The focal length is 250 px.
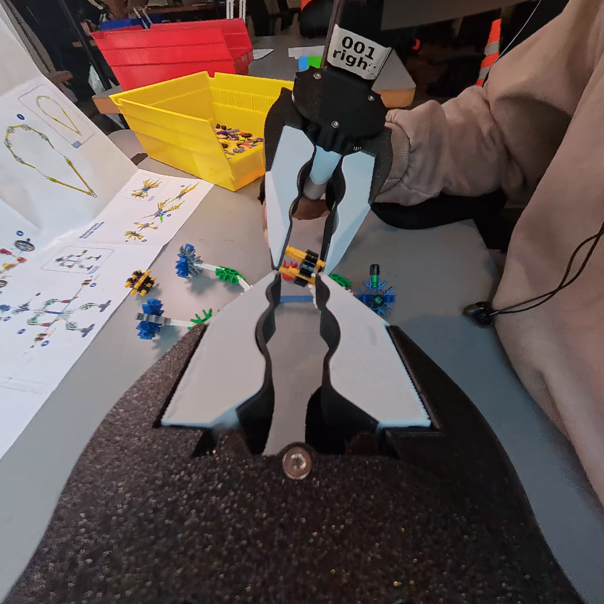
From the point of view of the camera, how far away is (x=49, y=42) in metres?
2.233

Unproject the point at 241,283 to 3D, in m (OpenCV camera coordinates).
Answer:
(-0.065, -0.019, 0.272)

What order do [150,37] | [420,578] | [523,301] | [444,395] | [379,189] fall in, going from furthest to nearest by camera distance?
[150,37] > [523,301] > [379,189] > [444,395] > [420,578]

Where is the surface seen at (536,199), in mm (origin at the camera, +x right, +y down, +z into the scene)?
(207, -90, 223)

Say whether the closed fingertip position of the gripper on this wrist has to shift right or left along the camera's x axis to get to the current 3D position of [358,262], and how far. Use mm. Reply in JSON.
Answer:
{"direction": "right", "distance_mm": 65}

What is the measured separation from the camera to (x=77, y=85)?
2.460 metres

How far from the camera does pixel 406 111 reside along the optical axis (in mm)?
281

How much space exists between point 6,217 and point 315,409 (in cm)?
43.0

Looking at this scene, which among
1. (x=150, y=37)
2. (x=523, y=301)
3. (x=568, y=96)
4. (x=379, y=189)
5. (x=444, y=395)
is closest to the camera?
(x=444, y=395)

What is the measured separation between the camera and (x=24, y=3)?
209.6cm

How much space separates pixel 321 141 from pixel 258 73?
30.27 inches

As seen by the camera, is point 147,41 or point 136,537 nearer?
point 136,537

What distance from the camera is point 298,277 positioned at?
0.528 ft

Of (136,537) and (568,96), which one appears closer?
(136,537)

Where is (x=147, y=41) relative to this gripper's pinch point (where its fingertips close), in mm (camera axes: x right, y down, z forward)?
(-321, -526, 372)

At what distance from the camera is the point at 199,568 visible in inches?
1.54

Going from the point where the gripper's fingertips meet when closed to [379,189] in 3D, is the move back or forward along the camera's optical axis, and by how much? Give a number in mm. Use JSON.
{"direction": "forward", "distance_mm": 29}

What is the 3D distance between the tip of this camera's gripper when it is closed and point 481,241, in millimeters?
268

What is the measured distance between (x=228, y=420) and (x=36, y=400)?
0.254 m

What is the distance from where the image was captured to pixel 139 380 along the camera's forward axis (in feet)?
0.242

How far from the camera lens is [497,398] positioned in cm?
19.0

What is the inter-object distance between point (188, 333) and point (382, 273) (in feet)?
0.761

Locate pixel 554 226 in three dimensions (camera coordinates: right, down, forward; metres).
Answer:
(0.199, -0.059, 0.200)

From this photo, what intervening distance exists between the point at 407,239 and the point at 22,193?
1.599ft

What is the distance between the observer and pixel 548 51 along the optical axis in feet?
0.749

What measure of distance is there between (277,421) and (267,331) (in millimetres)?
113
